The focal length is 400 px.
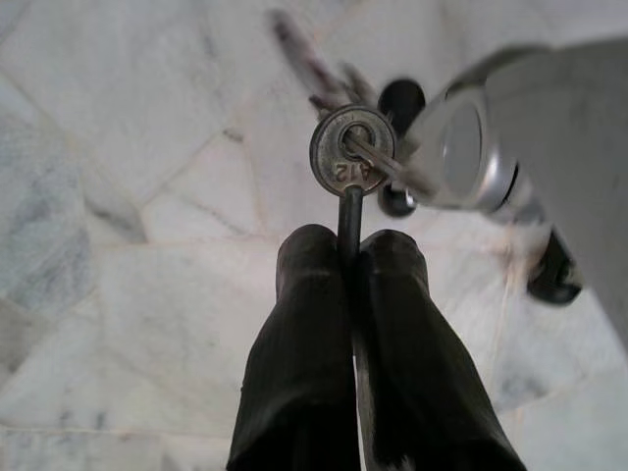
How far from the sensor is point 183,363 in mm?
734

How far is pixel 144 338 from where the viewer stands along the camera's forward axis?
2.383 ft

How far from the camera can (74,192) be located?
66.4 centimetres

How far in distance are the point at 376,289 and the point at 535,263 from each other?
653 mm

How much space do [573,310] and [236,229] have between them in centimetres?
57.1

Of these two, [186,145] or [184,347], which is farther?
[184,347]

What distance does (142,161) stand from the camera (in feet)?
2.10

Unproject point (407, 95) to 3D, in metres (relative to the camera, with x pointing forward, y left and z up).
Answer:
(0.569, -0.128, 0.201)

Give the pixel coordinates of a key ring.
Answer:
(352, 158)

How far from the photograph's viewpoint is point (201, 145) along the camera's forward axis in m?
0.62

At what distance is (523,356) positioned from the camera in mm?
677

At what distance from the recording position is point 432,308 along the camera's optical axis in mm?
71

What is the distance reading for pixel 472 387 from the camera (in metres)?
0.06

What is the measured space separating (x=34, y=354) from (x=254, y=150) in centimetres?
59.2

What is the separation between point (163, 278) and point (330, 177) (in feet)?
2.16

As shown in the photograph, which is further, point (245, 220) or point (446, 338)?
point (245, 220)

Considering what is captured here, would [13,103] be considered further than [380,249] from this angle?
Yes

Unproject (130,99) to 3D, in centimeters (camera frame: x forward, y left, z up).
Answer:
(61.5, 29.4, 21.2)
